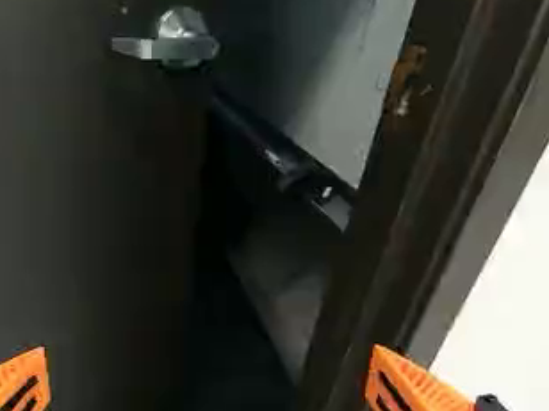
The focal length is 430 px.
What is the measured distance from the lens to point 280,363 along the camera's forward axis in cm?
145.8

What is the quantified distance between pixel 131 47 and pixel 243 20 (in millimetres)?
1183

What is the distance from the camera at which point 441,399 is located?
0.477ft

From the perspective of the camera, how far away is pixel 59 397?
0.710 meters

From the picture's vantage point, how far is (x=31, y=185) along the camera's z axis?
21.63 inches

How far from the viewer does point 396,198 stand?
40.3cm

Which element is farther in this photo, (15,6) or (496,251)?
(15,6)

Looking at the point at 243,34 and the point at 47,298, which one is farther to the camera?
the point at 243,34

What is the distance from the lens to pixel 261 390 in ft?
4.385

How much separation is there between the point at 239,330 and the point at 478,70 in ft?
4.552

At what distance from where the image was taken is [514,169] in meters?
0.343

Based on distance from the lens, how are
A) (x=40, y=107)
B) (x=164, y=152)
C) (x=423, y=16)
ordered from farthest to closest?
(x=164, y=152) > (x=40, y=107) > (x=423, y=16)

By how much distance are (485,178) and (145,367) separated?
0.802m

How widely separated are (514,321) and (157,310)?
63.3cm

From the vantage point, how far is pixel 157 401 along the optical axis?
38.49 inches

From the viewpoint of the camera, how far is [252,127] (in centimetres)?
153.2

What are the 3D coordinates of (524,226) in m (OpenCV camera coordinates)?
(0.196, 0.020, 0.379)

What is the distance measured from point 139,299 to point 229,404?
646 millimetres

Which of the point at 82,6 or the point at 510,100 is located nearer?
the point at 510,100

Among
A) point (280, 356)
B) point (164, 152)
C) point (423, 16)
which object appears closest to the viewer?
point (423, 16)

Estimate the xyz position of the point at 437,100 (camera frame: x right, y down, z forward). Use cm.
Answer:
(12.1, -7.8, 36.5)

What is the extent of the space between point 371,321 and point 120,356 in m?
0.594

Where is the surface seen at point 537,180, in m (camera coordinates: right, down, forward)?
(0.193, -0.016, 0.361)
